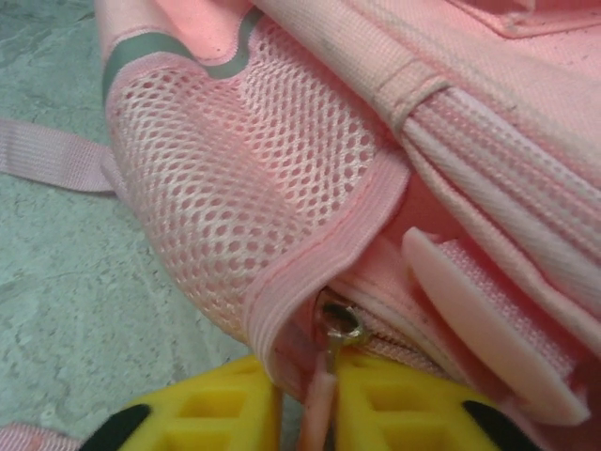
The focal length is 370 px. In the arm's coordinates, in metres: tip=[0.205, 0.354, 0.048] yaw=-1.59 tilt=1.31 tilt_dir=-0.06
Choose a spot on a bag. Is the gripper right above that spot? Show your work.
Bag: pixel (391, 154)
Where the gripper would land: (305, 364)
Error right in the picture ≈ 0.011 m
Error up in the picture ≈ 0.018 m
Picture right, in the arm's axes = (cos(yaw), sin(yaw)) = (cos(-1.59), sin(-1.59)) = (-0.019, -1.000)
Picture up, in the arm's axes = (-sin(yaw), cos(yaw)) = (1.000, -0.019)
Move = error right * picture right + error up * picture up = 0.011 * (-0.019, -1.000) + 0.018 * (1.000, -0.019) = (0.018, -0.011) m
New position = tip + move = (0.205, 0.354) + (0.018, -0.011) = (0.223, 0.343) m
Length of the move = sqrt(0.018^2 + (-0.011)^2) = 0.021 m
Lined up (within 0.02 m)? 0.021 >= 0.02, so no
